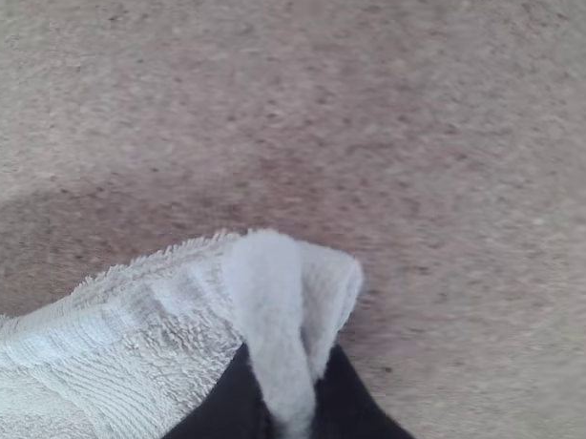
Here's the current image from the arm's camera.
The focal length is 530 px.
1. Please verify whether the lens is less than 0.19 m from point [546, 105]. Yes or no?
Yes
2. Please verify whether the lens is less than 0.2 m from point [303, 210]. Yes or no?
Yes
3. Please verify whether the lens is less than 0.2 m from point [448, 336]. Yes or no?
Yes
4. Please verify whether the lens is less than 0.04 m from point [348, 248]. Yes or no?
No
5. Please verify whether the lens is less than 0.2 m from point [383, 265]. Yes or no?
Yes
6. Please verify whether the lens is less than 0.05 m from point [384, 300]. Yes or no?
No
